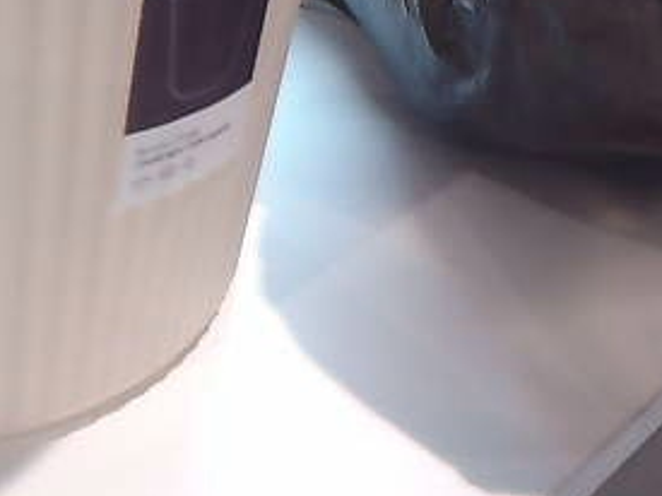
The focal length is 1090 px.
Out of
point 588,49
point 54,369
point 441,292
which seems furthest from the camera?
point 441,292

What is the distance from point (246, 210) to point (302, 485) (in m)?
0.082

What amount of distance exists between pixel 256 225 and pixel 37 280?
0.132 m

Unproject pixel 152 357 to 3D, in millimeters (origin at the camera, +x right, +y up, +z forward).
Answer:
(-50, -31, 312)

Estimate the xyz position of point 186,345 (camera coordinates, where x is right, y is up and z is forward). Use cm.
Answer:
(-4.3, -2.9, 32.8)

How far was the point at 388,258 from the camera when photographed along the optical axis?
0.380 meters

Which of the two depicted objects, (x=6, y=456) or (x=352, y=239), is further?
(x=352, y=239)

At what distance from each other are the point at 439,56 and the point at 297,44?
117 millimetres

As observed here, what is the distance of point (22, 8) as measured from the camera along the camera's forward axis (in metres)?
0.209

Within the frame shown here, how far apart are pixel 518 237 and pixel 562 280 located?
0.086ft

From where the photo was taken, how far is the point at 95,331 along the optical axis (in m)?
0.283

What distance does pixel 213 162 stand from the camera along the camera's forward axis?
279 mm

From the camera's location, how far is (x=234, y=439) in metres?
0.306

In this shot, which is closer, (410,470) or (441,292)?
(410,470)

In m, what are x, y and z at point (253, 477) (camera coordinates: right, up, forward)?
(-0.020, -0.061, 0.297)

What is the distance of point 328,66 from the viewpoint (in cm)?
48.3

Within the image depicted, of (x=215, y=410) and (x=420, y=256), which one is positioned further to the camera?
(x=420, y=256)

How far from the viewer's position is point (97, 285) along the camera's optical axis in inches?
10.70

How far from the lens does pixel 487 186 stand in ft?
1.400

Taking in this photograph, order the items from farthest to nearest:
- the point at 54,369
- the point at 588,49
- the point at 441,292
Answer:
the point at 441,292
the point at 588,49
the point at 54,369

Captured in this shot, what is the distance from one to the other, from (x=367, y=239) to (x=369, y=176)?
3.9cm

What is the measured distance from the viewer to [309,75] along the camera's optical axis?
1.549 feet

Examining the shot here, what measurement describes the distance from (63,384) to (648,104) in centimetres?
18.9
